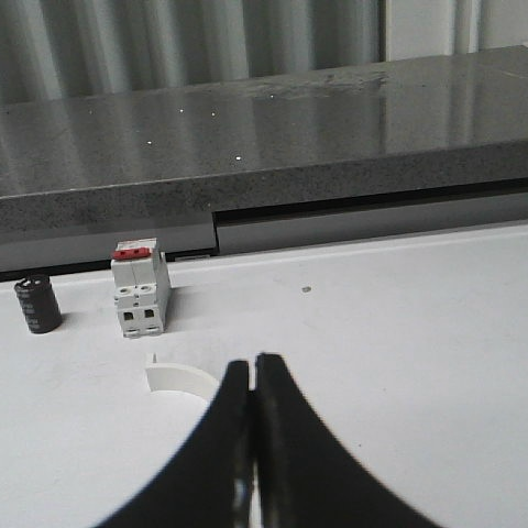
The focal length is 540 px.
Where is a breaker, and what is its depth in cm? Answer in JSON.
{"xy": [139, 264], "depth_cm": 45.5}
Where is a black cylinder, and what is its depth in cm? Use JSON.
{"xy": [33, 290], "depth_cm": 47.5}
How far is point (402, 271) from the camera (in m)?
0.523
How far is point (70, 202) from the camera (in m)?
0.545
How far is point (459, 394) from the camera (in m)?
0.366
